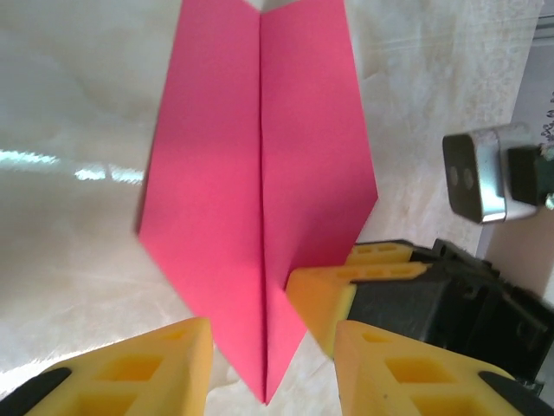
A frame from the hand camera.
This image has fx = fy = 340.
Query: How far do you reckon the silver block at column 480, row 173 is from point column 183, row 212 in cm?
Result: It's about 11.0 centimeters.
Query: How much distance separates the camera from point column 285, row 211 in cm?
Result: The depth is 15.7 centimeters.
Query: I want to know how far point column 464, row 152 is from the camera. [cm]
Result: Estimated at 13.0 centimeters.
